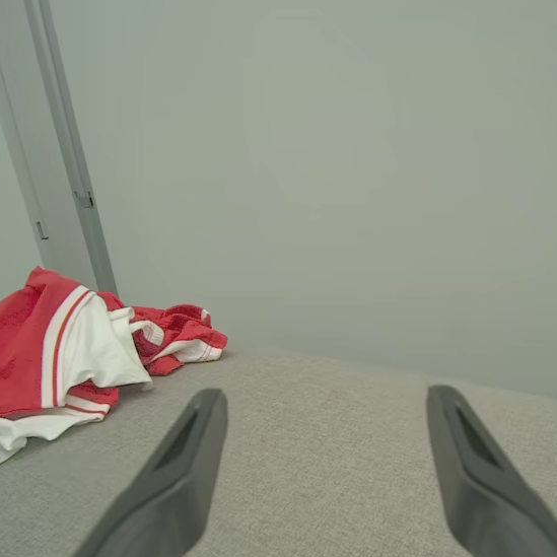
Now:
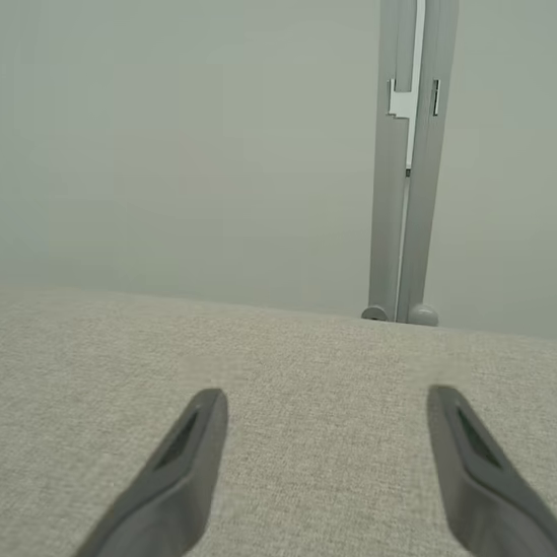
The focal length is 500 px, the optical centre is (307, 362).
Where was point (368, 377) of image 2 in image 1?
out of view
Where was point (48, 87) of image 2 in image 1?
[311, 193]
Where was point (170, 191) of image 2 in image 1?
[402, 275]
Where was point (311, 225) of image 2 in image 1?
[530, 309]
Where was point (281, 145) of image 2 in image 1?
[509, 242]
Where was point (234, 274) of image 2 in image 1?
[450, 346]
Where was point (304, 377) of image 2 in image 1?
out of view
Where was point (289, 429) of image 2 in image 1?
out of view
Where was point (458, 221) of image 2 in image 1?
out of view
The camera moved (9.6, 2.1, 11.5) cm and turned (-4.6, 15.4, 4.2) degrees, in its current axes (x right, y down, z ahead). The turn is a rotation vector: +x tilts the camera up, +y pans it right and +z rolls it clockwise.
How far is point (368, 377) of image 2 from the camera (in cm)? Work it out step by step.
Match in image 1: out of view, so can't triangulate
Depth ≈ 26.3 cm
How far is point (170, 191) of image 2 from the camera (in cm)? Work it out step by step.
Match in image 1: (402, 275)
Lens distortion: small
Corrected for the turn = (402, 275) rotated by (4.6, -15.4, -4.2) degrees = (259, 232)
Parallax in x = 259 - 170 = 89 px
Pixels from centre = 259 - 307 = -48 px
Depth = (focal length * move right - pixels from centre * move ahead) / parallax = (500 * 9.6 - (-48) * 11.5) / 89 = (4800 - (-552)) / 89 = 5352 / 89 = 60.1 cm
